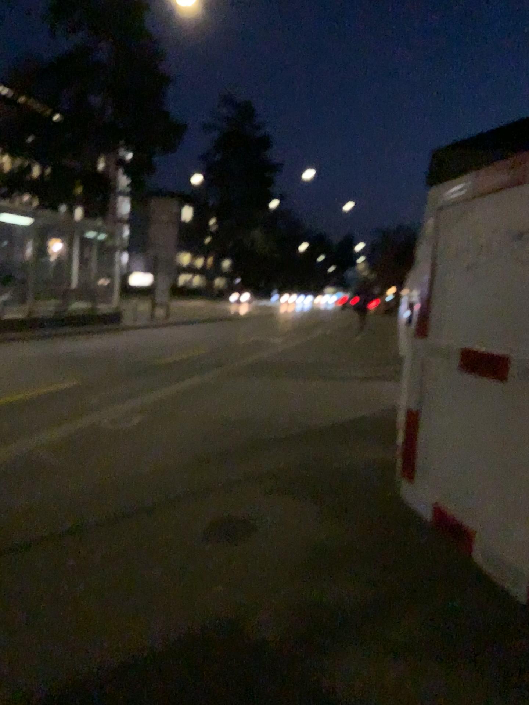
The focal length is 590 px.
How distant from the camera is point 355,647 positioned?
231 cm

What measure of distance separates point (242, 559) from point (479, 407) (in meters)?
1.48

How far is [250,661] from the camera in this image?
2.19m

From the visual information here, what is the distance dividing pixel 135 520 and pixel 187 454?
1.42 meters

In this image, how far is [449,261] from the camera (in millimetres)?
3617

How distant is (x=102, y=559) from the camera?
115 inches

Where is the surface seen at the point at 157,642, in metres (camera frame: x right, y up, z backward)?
(-0.41, -1.14, -2.27)

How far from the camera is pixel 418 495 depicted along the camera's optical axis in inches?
153

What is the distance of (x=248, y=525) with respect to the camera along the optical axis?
3453 millimetres

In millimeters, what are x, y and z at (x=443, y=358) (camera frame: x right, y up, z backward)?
(1101, -81, -3623)

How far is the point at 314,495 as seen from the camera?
406 centimetres

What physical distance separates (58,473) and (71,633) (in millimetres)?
2013

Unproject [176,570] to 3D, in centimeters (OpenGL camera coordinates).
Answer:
(-42, -108, -285)

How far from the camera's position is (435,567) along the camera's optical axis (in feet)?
10.0

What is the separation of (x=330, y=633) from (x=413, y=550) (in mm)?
1005

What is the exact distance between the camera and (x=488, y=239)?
321 cm

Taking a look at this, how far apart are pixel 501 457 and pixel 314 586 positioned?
1.12 m
